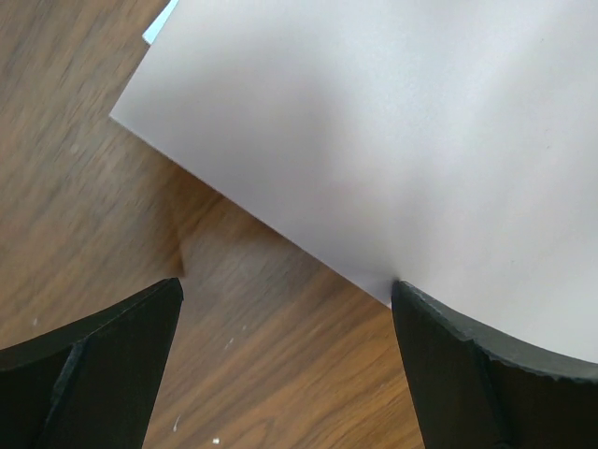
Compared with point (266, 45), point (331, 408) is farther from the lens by 0.09 meters.
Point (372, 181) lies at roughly 0.14 meters from the camera.
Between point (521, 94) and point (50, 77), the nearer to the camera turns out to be point (50, 77).
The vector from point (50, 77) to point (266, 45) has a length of 0.07 meters.
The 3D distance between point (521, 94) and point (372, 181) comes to 0.06 meters.
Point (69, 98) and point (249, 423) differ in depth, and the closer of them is point (69, 98).
